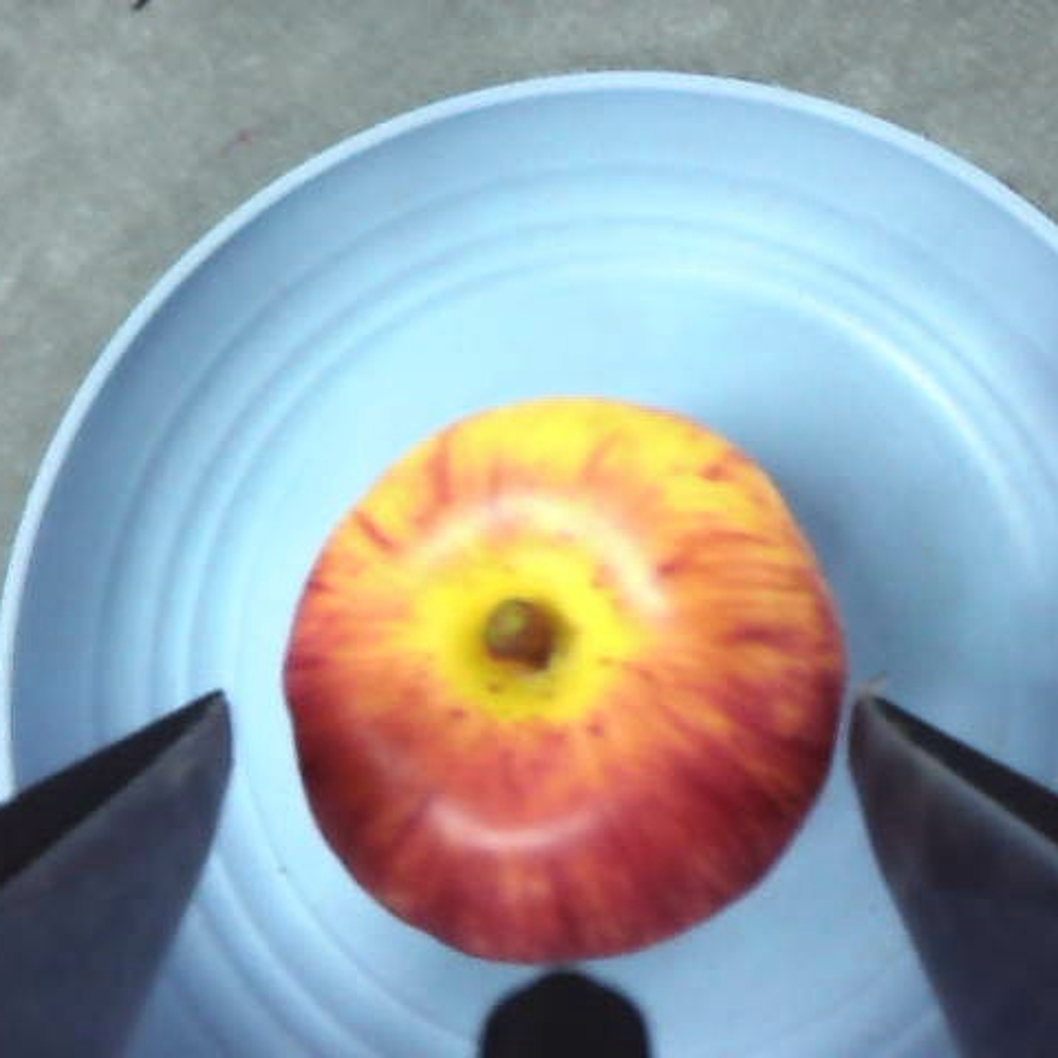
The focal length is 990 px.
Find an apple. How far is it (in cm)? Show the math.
Pixel: (567, 673)
Endpoints: (512, 407), (621, 952)
Size in pixels = sqrt((621 - 512)^2 + (952 - 407)^2) = 556 px
Real size: about 6.3 cm
Depth = focal length * real size / size in pixels = 990 * 6.3 / 556 = 11.2 cm
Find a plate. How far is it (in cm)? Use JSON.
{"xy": [977, 375], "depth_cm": 17.6}
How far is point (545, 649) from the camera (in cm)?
10.9
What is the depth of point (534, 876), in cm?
10.5
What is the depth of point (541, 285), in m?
0.194
